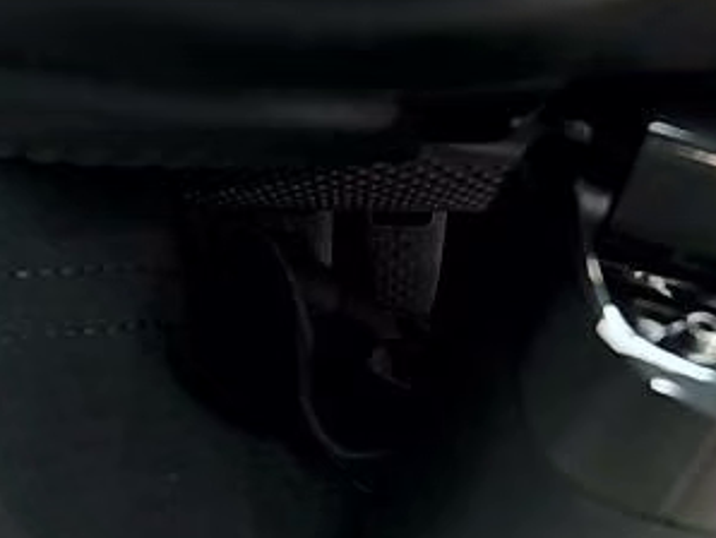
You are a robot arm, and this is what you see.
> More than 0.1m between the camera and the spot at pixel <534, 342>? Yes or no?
No
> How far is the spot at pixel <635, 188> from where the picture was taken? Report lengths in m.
0.068m or so.
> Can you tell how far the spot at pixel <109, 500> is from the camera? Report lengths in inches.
Roughly 3.2in.
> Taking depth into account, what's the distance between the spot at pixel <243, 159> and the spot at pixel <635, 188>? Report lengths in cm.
3.7cm
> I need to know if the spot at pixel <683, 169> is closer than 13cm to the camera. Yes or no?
Yes
